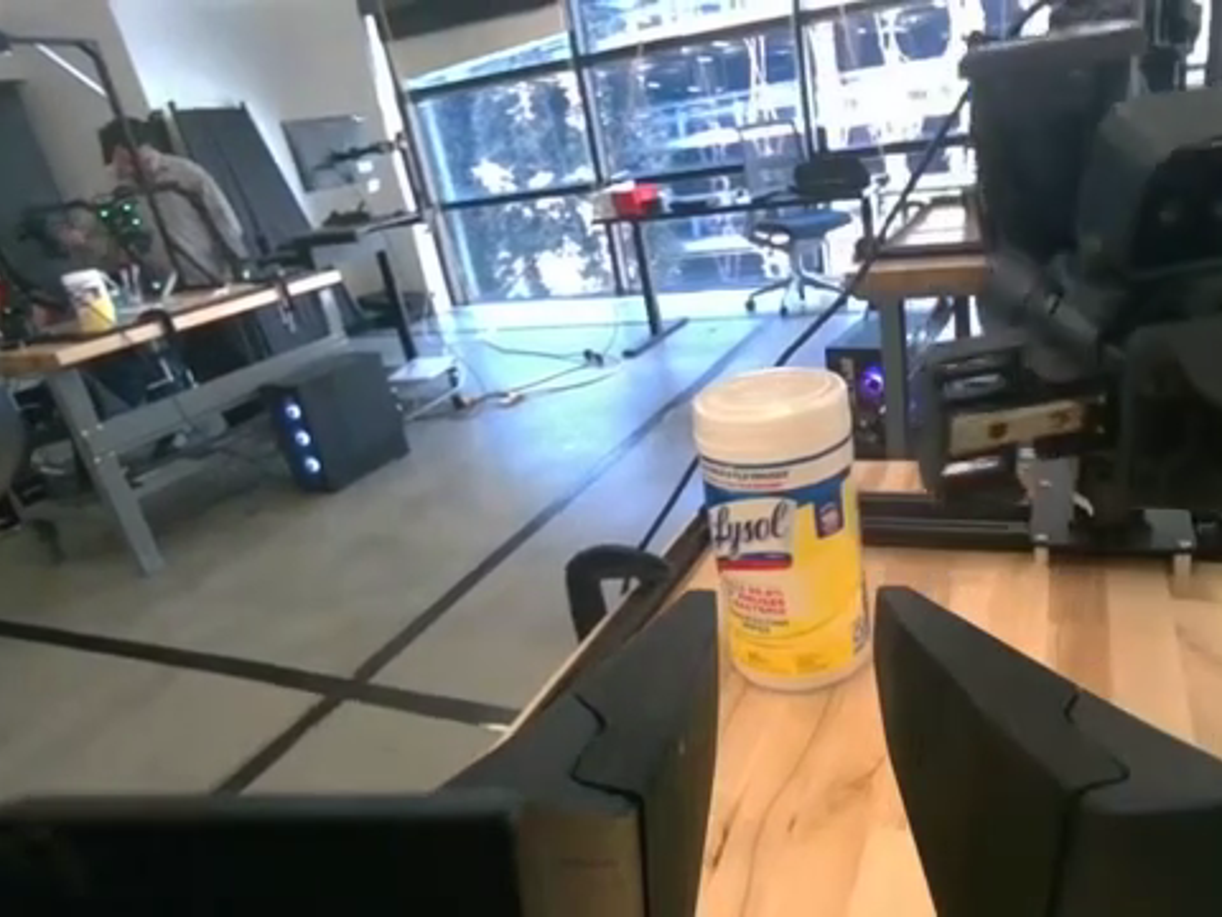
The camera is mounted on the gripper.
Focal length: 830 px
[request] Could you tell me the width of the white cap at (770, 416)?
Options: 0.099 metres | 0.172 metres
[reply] 0.099 metres
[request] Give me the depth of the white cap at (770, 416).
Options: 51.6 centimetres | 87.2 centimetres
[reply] 51.6 centimetres
